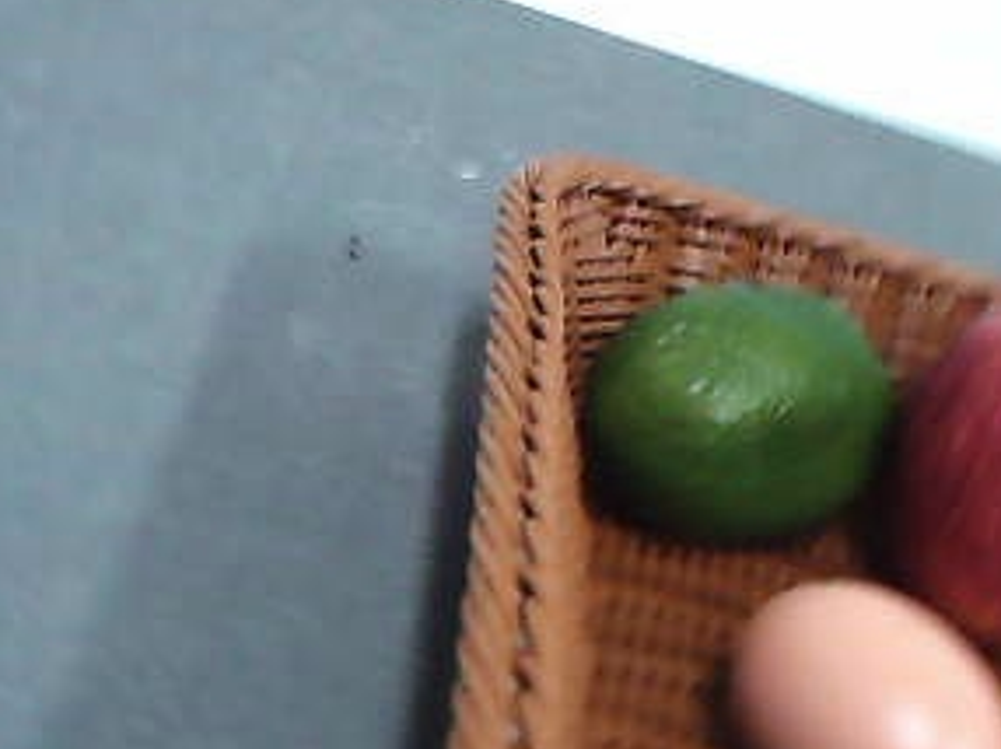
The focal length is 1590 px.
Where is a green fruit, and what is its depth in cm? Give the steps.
Position in the image: (743, 400)
Edges: (589, 413), (887, 413)
Size in the image = 887 − 589 = 298 px
True size ≈ 6.9 cm
Depth = focal length × true size ÷ size in the image = 1590 × 6.9 ÷ 298 = 36.8 cm
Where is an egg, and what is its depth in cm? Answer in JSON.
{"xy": [852, 680], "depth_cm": 28.5}
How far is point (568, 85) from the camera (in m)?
0.646
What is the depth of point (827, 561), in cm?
38.2
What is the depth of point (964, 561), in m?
0.352
